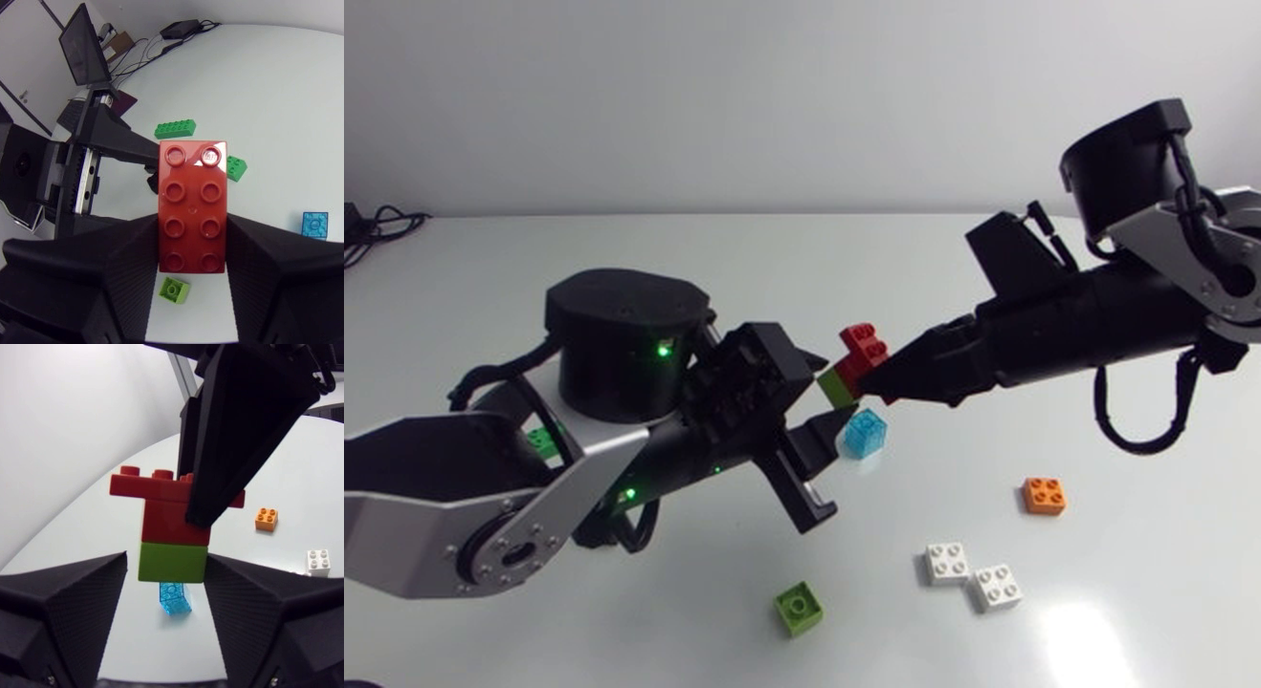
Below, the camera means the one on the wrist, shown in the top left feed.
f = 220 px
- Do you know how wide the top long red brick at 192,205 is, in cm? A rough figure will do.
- 3 centimeters.
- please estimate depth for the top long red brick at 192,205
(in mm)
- 95 millimeters.
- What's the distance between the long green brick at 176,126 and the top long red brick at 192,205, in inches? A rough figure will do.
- 15 inches.
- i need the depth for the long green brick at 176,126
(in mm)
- 469 millimeters.
